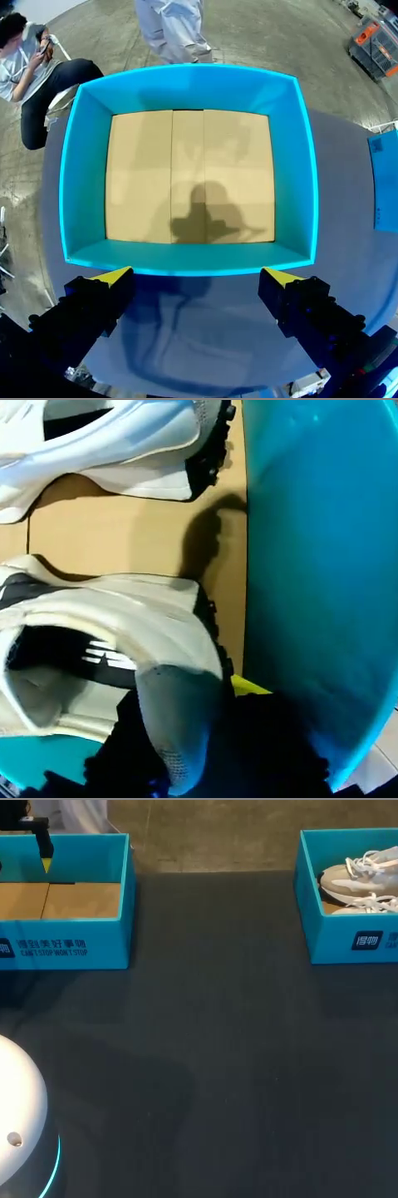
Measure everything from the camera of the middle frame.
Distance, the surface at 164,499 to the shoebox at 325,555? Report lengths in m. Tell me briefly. From the surface at 164,499 to the shoebox at 325,555 it is 0.122 meters.
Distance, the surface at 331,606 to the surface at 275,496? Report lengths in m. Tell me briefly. From the surface at 331,606 to the surface at 275,496 it is 0.069 meters.
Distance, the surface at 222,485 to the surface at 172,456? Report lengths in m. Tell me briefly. From the surface at 222,485 to the surface at 172,456 it is 0.061 meters.
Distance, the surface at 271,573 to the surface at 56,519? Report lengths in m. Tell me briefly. From the surface at 271,573 to the surface at 56,519 it is 0.182 meters.
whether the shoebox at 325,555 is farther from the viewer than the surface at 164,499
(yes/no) no
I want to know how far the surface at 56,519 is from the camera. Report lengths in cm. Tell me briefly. From where the picture was taken, the surface at 56,519 is about 14.1 centimeters away.
